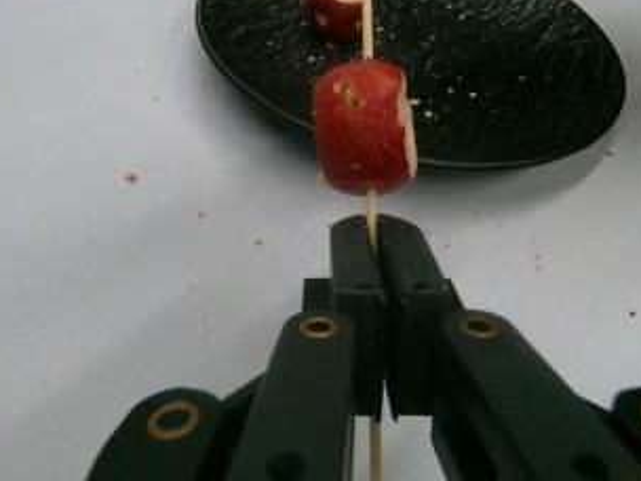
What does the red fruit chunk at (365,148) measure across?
Approximately 1.9 centimetres.
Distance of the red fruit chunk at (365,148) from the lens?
Approximately 8.4 centimetres.
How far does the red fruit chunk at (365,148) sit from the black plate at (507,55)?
Approximately 19.3 centimetres.
